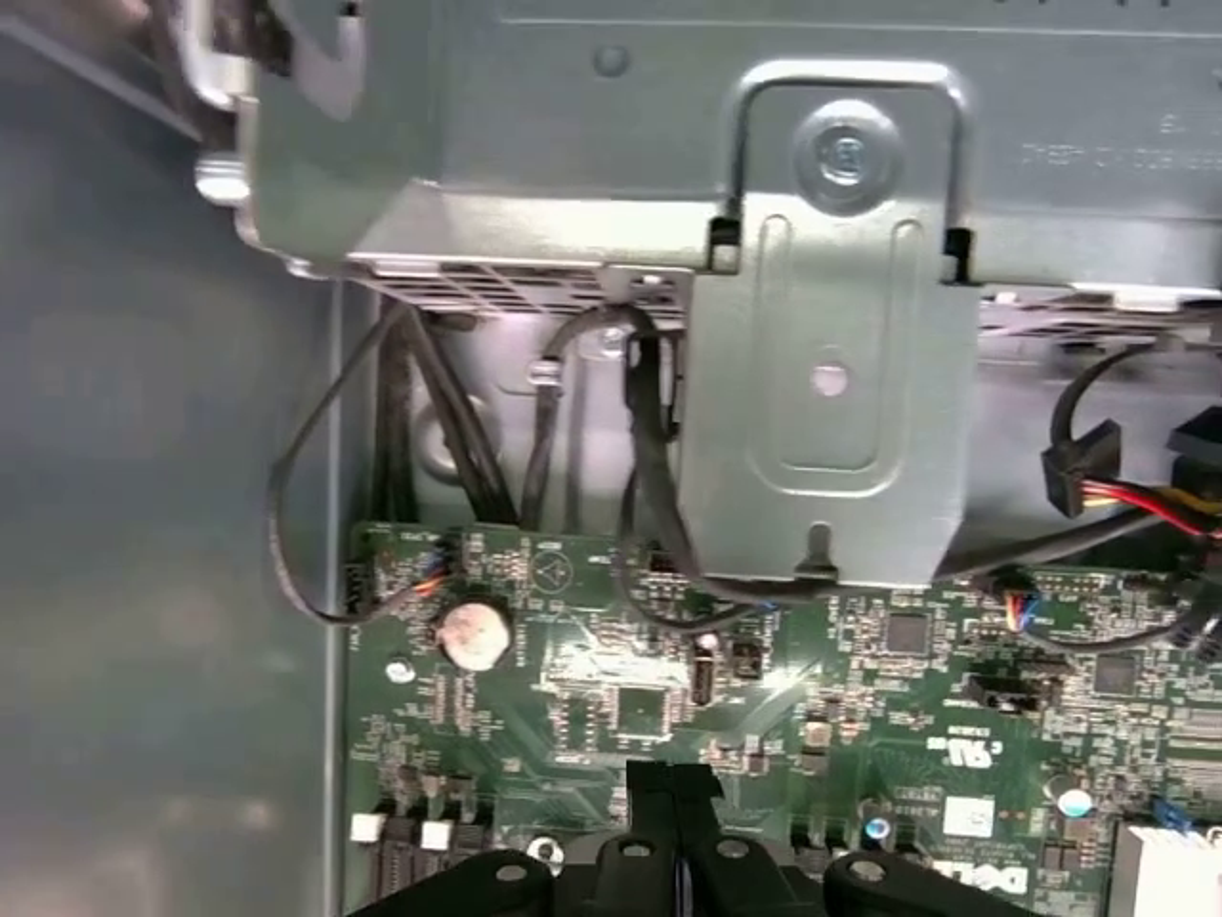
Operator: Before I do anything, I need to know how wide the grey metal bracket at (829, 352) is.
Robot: 48 millimeters
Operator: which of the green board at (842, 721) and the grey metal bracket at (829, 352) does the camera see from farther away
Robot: the green board
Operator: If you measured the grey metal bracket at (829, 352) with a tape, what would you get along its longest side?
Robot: 84 millimeters
